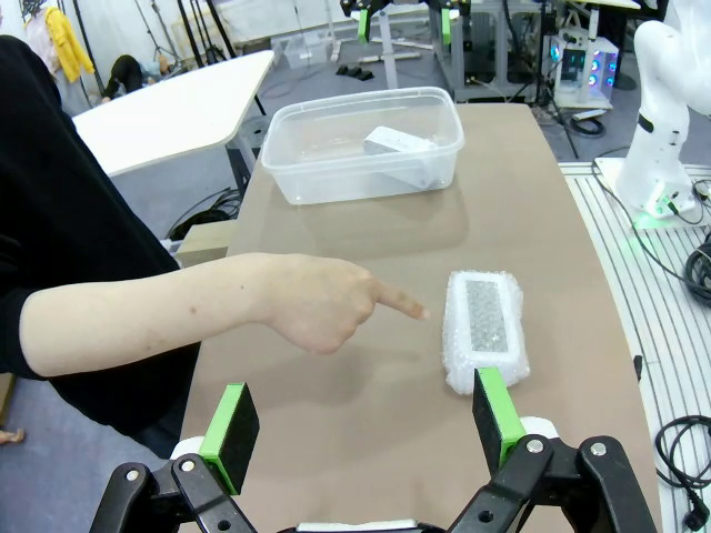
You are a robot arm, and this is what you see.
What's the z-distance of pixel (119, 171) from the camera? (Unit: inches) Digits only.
37.4
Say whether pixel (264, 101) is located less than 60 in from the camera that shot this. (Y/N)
N
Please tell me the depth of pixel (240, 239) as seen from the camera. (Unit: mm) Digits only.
673
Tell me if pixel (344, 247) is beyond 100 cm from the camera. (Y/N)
N
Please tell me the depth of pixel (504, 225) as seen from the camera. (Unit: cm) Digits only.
60.9
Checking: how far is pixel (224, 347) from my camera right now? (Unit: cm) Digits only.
54.5
